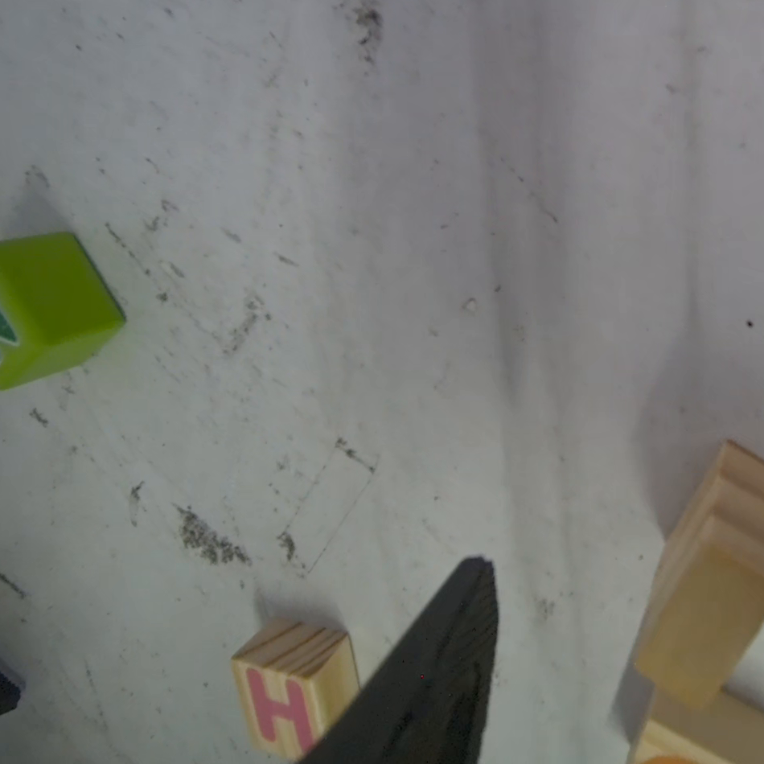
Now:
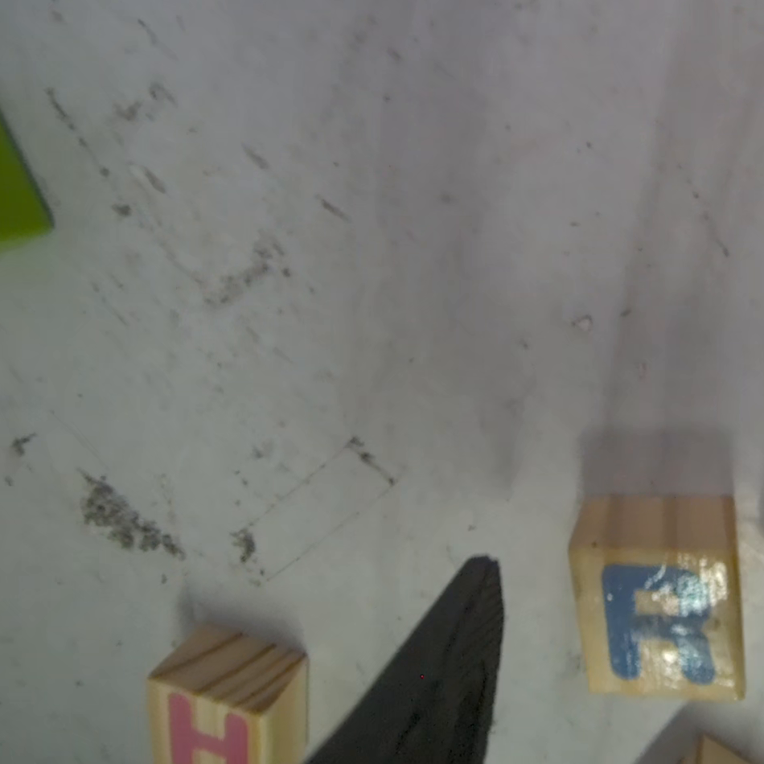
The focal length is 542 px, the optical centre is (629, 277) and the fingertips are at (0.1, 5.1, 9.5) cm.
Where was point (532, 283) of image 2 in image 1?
[427, 281]
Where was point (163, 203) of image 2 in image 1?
[184, 285]
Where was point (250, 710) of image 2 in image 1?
[302, 676]
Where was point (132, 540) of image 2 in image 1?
[216, 555]
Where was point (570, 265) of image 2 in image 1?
[449, 260]
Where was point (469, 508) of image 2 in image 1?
[430, 481]
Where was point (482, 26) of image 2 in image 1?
[346, 95]
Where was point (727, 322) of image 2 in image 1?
[573, 277]
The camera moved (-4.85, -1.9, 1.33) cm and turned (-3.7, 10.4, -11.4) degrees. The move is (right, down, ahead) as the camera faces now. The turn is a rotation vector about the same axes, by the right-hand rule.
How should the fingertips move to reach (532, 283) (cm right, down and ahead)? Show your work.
Same point in image 1: (427, 281)
Lens distortion: small
Without the rotation = (427, 281) rotated by (3.7, -10.4, 11.4) degrees = (312, 191)
Shift in x = 312 - 532 = -220 px
Pixels from centre = 312 - 629 = -317 px
Depth = (focal length * move right - pixels from centre * move ahead) / shift = (542 * (-4.85) - (-317) * 1.33) / (-220) = (-2628.7 - (-421.61)) / (-220) = -2207.09 / (-220) = 10.0 cm
Right of the camera = (x - centre x) * depth / focal length = (532 - 629) * 10.0 / 542 = -1.8 cm
Down from the camera = (y - centre y) * depth / focal length = (283 - 277) * 10.0 / 542 = 0.1 cm
From the fingertips = (right, down, depth) - fingertips = (-1.8, 0.1, 10.0) - (0.1, 5.1, 9.5) = (-1.9, -5.0, 0.5) cm
Between the fingers? no
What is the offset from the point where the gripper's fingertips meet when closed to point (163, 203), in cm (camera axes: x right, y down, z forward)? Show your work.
Same point in image 1: (184, 285)
Lens distortion: small
Without the rotation = (184, 285) rotated by (3.7, -10.4, 11.4) degrees = (-3, 131)
Shift in x = -3 - 163 = -166 px
Pixels from centre = -3 - 629 = -632 px
Depth = (focal length * move right - pixels from centre * move ahead) / shift = (542 * (-4.85) - (-632) * 1.33) / (-166) = (-2628.7 - (-840.56)) / (-166) = -1788.14 / (-166) = 10.8 cm
Right of the camera = (x - centre x) * depth / focal length = (163 - 629) * 10.8 / 542 = -9.3 cm
Down from the camera = (y - centre y) * depth / focal length = (203 - 277) * 10.8 / 542 = -1.5 cm
From the fingertips = (right, down, depth) - fingertips = (-9.3, -1.5, 10.8) - (0.1, 5.1, 9.5) = (-9.4, -6.6, 1.3) cm
Between the fingers? no
